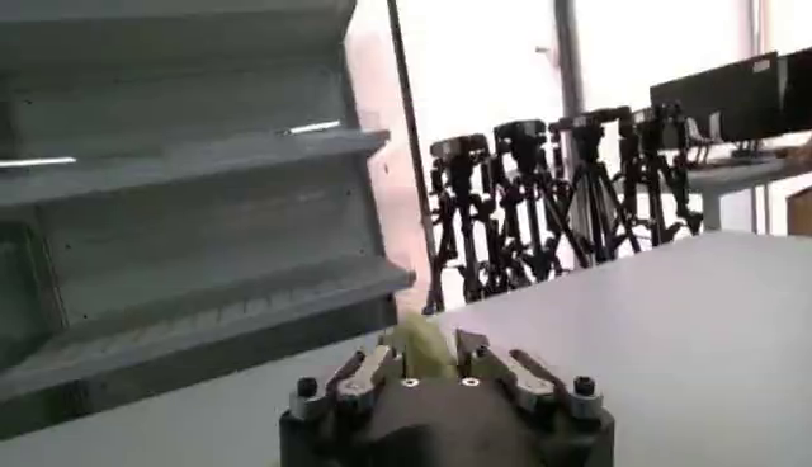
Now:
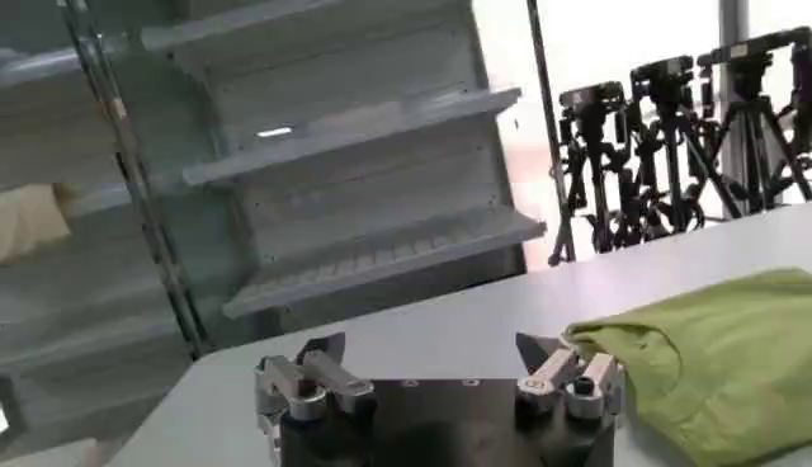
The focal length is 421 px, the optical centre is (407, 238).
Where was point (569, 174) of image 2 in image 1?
[439, 224]
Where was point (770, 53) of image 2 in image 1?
[603, 126]
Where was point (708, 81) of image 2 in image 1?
[558, 146]
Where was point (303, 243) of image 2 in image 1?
[131, 295]
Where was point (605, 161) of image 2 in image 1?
[473, 212]
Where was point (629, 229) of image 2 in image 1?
[498, 279]
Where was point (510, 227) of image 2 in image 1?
[381, 277]
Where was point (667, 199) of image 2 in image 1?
[530, 251]
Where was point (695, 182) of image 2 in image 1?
[552, 235]
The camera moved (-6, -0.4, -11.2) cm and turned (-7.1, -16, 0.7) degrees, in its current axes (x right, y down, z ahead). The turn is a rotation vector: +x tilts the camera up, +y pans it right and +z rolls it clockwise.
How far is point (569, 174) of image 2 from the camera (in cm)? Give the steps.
Same point in image 1: (439, 224)
Lens distortion: small
With the camera's turn undone = (439, 224) rotated by (7.1, 16, -0.7) degrees = (564, 167)
Parallax in y = 167 − 174 = -7 px, too small to triangulate
Estimated depth ≈ 138.3 cm
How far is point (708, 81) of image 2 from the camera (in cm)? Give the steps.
Same point in image 1: (558, 146)
Lens distortion: small
With the camera's turn undone = (558, 146) rotated by (7.1, 16, -0.7) degrees = (718, 66)
Parallax in y = 66 − 81 = -15 px
Pixels from centre = 66 − 238 = -172 px
Depth = (focal length × move down − pixels from centre × move ahead) / parallax = (421 × (-0.4) − (-172) × (-11.2)) / (-15) = (-168.4 − 1926.4) / (-15) = -2094.8 / (-15) = 139.7 cm
